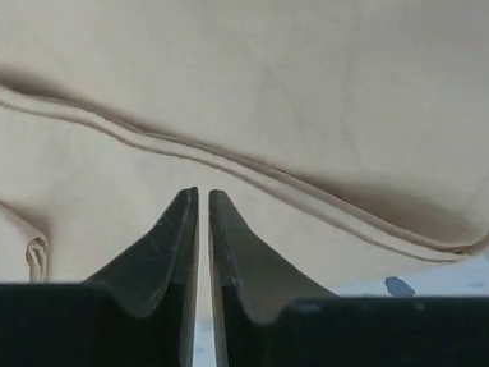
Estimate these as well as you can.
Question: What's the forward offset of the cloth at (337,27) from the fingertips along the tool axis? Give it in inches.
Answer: roughly 3 in

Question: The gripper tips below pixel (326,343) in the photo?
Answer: no

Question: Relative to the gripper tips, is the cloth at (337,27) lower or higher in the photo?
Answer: higher

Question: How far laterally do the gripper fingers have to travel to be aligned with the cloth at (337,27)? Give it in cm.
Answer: 5 cm right

